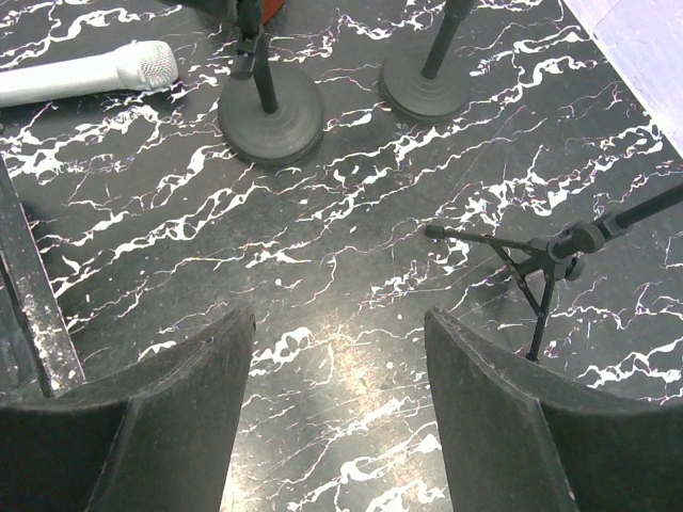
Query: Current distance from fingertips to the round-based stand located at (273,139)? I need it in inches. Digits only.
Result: 13.3
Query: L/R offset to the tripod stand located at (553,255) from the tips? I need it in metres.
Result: right by 0.183
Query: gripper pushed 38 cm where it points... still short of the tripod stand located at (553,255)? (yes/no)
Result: no
